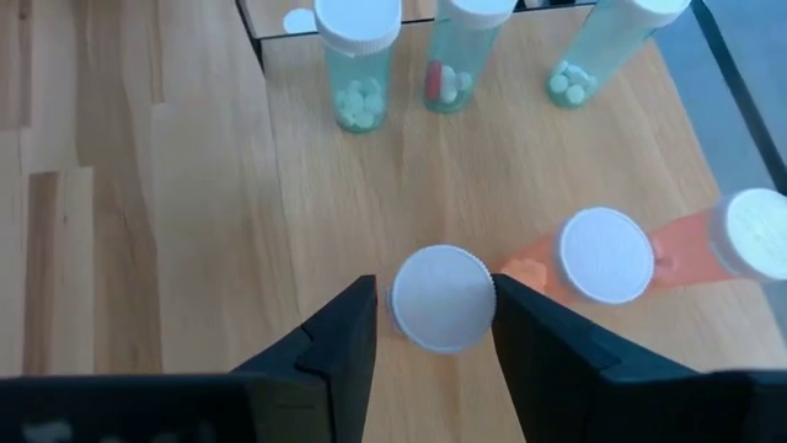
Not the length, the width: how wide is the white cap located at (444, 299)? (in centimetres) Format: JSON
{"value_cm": 2.6}
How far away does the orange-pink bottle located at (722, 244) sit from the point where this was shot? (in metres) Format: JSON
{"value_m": 0.113}
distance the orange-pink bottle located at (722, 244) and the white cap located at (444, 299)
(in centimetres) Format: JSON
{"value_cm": 8.3}
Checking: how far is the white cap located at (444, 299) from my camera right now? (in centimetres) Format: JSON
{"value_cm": 9.9}
